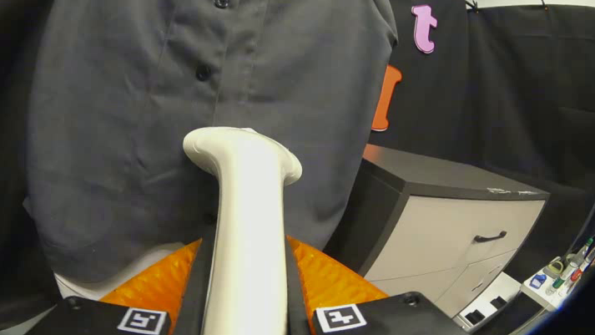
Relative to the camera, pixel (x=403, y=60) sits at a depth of 107.5 cm.
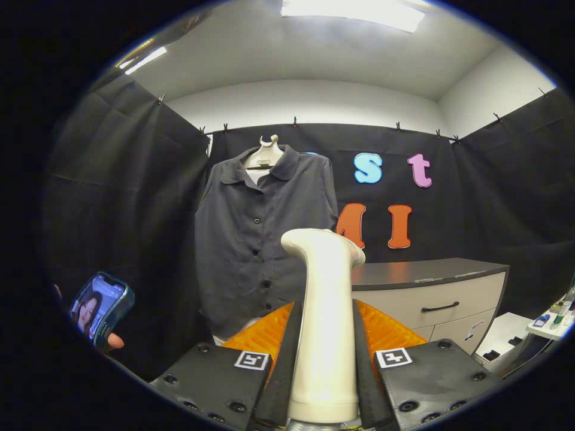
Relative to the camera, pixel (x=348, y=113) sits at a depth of 182.6 cm.
